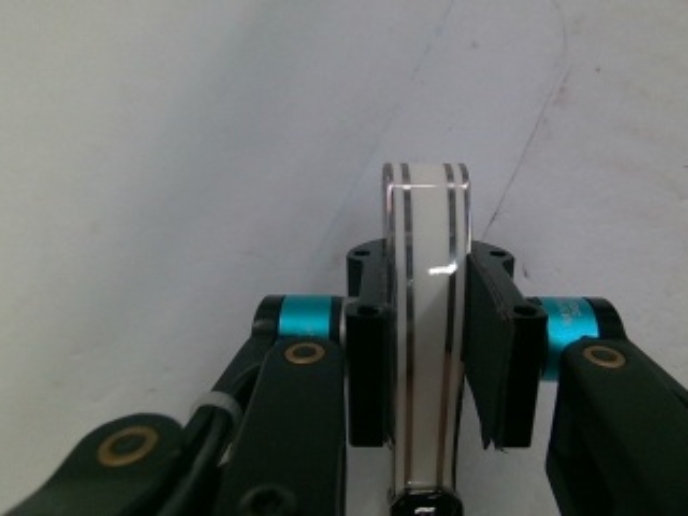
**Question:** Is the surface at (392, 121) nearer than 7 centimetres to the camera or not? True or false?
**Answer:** False.

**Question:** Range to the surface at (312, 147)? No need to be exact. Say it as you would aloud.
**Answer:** Thirteen centimetres.

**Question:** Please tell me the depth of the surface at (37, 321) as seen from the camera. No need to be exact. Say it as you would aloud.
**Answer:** Thirteen centimetres.

